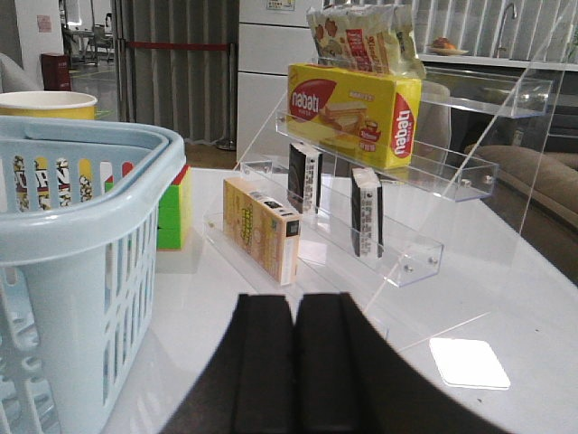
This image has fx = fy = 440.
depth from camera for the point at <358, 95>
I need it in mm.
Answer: Around 473 mm.
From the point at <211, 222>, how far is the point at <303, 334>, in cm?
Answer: About 54 cm apart.
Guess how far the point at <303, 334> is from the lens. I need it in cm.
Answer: Somewhere near 10 cm.
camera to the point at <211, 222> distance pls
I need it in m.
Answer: Its depth is about 0.63 m.
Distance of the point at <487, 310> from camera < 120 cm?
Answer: Yep.
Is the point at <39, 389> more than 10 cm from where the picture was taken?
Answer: Yep.
